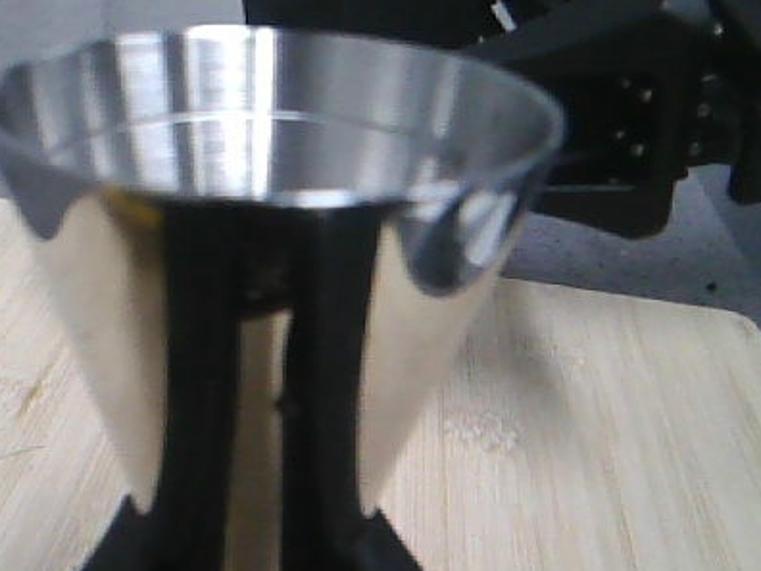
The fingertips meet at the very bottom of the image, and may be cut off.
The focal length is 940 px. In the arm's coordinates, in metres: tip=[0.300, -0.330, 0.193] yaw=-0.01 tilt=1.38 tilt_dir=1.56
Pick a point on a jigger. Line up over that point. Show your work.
Jigger: at (262, 258)
Going straight down, the gripper lands: below the image
Error right in the image ~ -0.002 m
Error up in the image ~ -0.028 m, ignoring height (the point only appears above the landing spot because of the viewpoint)
Image right, in the arm's axes = (cos(yaw), sin(yaw)) = (cos(-0.01), sin(-0.01)) = (1.000, -0.010)
Image up, in the arm's axes = (-sin(yaw), cos(yaw)) = (0.010, 1.000)
Move = error right * image right + error up * image up = -0.002 * (1.000, -0.010) + (-0.028) * (0.010, 1.000) = (-0.002, -0.028) m
Goal = tip + move = (0.300, -0.330) + (-0.002, -0.028) = (0.298, -0.358) m
Distance to move = sqrt((-0.002)**2 + (-0.028)**2) = 0.028 m
Lined up before the move (within 0.02 m)? 0.028 >= 0.02, so no
